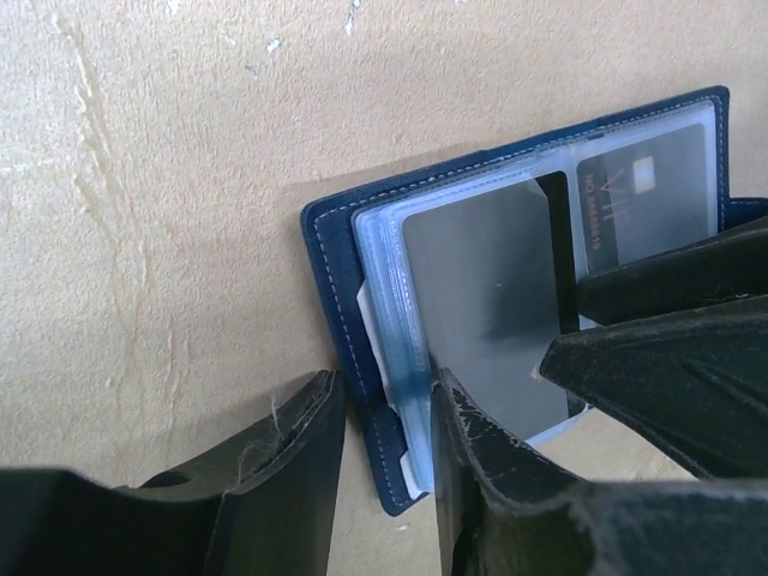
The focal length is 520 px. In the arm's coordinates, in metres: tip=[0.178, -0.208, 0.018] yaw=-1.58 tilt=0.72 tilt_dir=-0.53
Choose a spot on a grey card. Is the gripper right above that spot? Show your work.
Grey card: pixel (478, 239)
Going straight down, the gripper lands at: (383, 377)
Error right in the image ≈ 0.029 m
Error up in the image ≈ 0.039 m
Image right, in the arm's axes = (cos(yaw), sin(yaw)) = (cos(-1.58), sin(-1.58)) = (-0.009, -1.000)
Image up, in the arm's axes = (-sin(yaw), cos(yaw)) = (1.000, -0.009)
Move = error right * image right + error up * image up = 0.029 * (-0.009, -1.000) + 0.039 * (1.000, -0.009) = (0.039, -0.029) m
Target = tip + move = (0.178, -0.208) + (0.039, -0.029) = (0.217, -0.237) m
Distance to move = sqrt(0.039^2 + (-0.029)^2) = 0.049 m
Lined up (within 0.02 m)? 0.049 >= 0.02, so no
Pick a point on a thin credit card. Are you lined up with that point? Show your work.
Thin credit card: pixel (643, 191)
Going straight down, the gripper lands at: (383, 377)
Error right in the image ≈ 0.094 m
Error up in the image ≈ 0.053 m
Image right, in the arm's axes = (cos(yaw), sin(yaw)) = (cos(-1.58), sin(-1.58)) = (-0.009, -1.000)
Image up, in the arm's axes = (-sin(yaw), cos(yaw)) = (1.000, -0.009)
Move = error right * image right + error up * image up = 0.094 * (-0.009, -1.000) + 0.053 * (1.000, -0.009) = (0.052, -0.094) m
Target = tip + move = (0.178, -0.208) + (0.052, -0.094) = (0.230, -0.302) m
Distance to move = sqrt(0.052^2 + (-0.094)^2) = 0.107 m
Lined up (within 0.02 m)? 0.107 >= 0.02, so no
